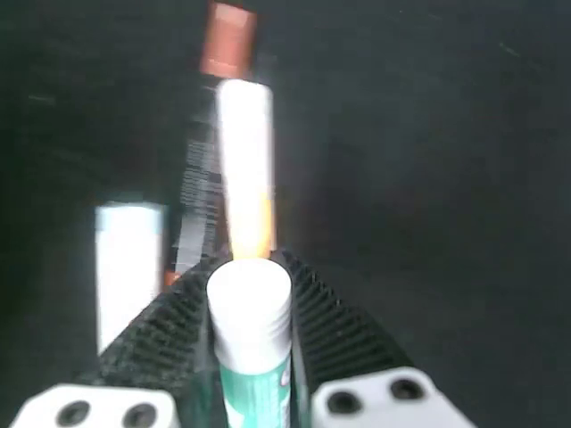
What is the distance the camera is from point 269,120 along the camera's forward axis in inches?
6.42

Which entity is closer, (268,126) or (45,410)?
(45,410)

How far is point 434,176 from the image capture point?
0.564ft

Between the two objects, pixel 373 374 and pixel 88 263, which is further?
pixel 88 263

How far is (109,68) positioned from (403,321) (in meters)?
0.160

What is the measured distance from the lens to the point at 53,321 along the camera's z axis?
0.548ft

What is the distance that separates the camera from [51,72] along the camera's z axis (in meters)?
0.154

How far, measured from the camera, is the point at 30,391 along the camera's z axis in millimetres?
170

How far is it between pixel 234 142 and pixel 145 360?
67 millimetres

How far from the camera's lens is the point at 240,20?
156mm

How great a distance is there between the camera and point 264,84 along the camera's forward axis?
16.1cm

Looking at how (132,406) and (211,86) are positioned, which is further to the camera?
(211,86)

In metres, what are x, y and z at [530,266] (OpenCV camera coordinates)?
(0.111, 0.026, 0.181)

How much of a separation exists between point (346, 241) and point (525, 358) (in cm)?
10.2

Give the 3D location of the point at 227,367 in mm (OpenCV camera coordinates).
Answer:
(-14, 43, 110)

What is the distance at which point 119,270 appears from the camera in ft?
0.537

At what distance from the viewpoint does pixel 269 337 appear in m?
0.105

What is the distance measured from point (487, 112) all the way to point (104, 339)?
7.28 inches

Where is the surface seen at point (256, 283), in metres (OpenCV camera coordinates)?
(-0.006, 0.020, 0.109)

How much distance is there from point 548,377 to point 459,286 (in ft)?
0.214

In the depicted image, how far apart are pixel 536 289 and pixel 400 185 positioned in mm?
80
